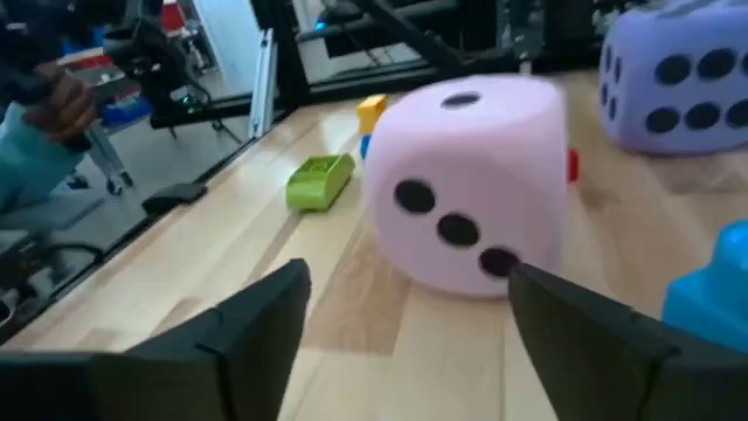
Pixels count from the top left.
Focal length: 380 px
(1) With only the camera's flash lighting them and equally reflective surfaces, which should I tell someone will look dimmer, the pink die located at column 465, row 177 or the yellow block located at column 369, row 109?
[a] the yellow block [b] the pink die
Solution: [a]
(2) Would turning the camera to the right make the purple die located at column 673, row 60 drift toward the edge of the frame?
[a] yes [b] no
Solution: [b]
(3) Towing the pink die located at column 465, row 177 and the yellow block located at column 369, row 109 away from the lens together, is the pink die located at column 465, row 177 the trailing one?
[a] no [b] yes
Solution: [b]
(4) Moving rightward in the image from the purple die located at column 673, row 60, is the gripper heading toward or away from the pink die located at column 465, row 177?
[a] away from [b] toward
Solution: [a]
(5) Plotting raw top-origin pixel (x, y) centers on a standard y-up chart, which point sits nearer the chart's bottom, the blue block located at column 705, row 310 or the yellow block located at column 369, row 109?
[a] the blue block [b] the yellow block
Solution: [b]
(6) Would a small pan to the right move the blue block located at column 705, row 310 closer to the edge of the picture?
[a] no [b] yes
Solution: [a]
